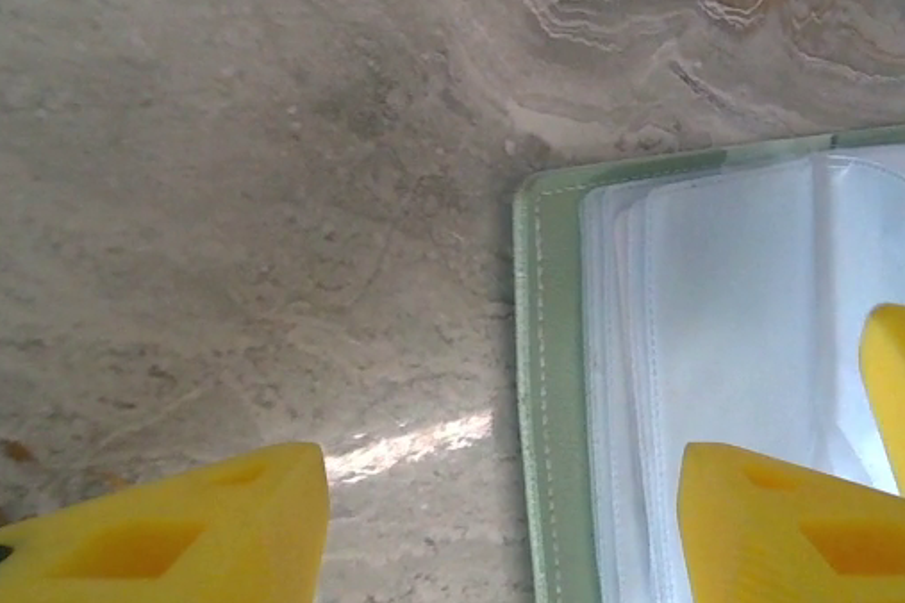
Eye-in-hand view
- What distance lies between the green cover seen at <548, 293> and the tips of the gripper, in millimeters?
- Approx. 51 millimeters.
